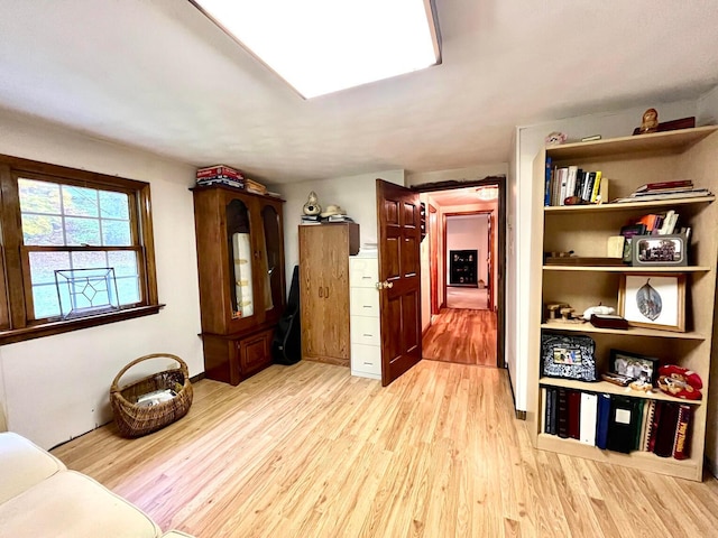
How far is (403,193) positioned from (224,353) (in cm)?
236

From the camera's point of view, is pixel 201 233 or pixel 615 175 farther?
pixel 201 233

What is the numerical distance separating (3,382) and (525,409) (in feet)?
11.1

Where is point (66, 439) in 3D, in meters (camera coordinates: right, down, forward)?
(-2.00, 1.17, 2.00)

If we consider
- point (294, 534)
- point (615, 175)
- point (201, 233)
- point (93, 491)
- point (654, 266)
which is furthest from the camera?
point (201, 233)

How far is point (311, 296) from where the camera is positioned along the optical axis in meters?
3.37

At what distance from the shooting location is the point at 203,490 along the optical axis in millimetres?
1590

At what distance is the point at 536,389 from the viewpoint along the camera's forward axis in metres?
1.83

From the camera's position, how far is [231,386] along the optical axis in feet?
9.20

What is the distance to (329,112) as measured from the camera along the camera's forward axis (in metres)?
1.73

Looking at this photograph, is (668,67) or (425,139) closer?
(668,67)

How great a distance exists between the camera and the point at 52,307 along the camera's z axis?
6.45 ft

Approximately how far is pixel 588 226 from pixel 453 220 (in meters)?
6.90

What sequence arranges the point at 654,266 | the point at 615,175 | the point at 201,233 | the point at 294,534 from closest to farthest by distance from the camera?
the point at 294,534 → the point at 654,266 → the point at 615,175 → the point at 201,233

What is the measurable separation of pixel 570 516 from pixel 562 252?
57.5 inches

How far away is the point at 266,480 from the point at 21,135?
2561 mm

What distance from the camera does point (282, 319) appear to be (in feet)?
11.2

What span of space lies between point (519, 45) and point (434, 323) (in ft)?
14.2

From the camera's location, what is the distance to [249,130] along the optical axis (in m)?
1.98

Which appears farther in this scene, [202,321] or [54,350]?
[202,321]

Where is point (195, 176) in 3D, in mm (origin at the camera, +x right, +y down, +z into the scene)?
(-1605, -910, 2869)

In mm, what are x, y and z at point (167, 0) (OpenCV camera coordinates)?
(-612, -860, 934)

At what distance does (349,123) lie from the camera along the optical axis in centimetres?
190
